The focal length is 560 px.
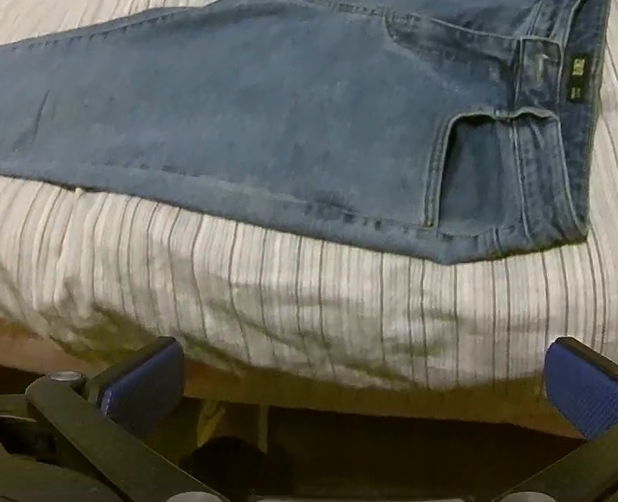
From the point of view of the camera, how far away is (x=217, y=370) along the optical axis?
428 millimetres

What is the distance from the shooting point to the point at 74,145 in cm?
48.9

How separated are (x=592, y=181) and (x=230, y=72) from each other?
0.306 meters

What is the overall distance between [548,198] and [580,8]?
197 mm

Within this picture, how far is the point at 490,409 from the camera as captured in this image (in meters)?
0.400

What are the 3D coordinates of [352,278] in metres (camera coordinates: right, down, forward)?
(0.028, 0.018, 0.374)

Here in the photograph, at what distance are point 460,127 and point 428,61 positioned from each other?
0.070 meters

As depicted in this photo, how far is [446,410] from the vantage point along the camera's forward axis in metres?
0.416

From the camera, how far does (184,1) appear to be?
0.556m

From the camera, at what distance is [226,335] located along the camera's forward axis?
1.320ft

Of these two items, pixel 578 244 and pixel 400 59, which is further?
pixel 400 59

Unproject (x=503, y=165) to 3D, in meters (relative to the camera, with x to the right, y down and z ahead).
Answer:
(0.138, -0.060, 0.389)

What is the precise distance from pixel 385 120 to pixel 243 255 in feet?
0.482

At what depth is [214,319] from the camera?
401 mm

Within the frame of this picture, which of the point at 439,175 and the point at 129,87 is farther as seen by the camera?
the point at 129,87

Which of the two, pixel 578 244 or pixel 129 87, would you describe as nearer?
pixel 578 244

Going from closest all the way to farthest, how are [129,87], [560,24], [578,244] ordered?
[578,244] → [560,24] → [129,87]

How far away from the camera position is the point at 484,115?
405 millimetres

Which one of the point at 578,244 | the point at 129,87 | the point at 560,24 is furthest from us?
the point at 129,87

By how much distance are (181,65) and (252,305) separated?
243 millimetres

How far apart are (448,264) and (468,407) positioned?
0.379 feet

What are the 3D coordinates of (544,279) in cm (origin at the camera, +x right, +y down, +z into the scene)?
(15.0, 2.0, 34.7)

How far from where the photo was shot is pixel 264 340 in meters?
0.396
